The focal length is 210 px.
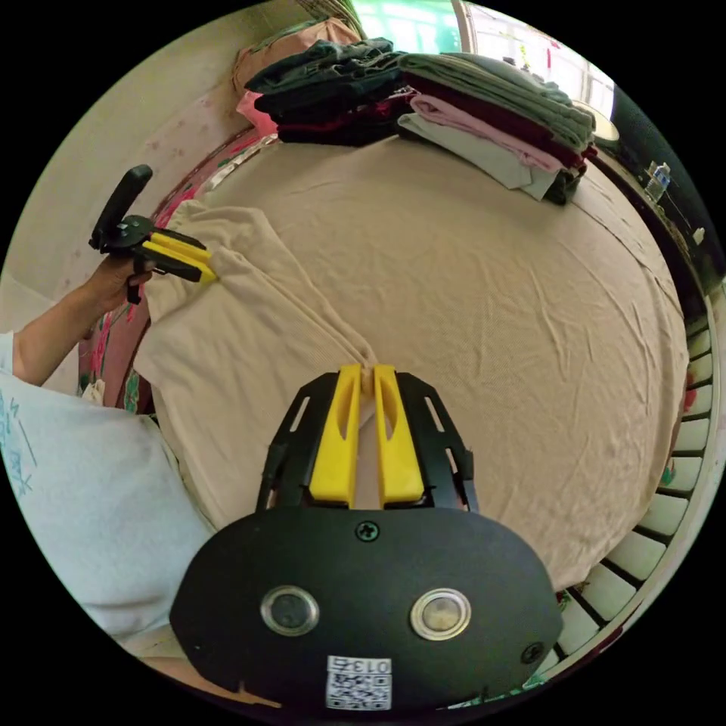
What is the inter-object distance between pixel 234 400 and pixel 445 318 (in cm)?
28.8

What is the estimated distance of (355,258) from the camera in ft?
0.864

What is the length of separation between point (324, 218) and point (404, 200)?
0.437ft

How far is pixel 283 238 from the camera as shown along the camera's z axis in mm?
298

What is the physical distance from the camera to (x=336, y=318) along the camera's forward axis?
247 mm

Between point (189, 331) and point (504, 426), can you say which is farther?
point (189, 331)

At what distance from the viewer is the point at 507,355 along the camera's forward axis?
205 mm

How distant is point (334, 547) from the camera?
4.1 cm

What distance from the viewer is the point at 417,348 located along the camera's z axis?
0.227 m

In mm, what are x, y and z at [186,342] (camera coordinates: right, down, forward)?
(-299, -44, 279)

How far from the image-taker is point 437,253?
0.242 metres

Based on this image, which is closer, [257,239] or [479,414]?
[479,414]

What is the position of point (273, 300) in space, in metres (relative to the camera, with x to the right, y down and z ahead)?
(-0.121, -0.091, 0.257)

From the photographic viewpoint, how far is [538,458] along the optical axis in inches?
7.00

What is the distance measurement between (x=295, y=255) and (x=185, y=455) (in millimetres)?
356

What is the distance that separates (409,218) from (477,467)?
0.337 metres

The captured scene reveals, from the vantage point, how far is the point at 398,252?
0.253 m

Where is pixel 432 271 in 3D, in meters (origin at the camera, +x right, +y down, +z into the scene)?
(0.085, -0.123, 0.240)

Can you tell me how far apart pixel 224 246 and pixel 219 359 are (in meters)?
0.229

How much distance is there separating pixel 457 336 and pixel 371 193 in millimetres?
281

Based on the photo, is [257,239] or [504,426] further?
[257,239]
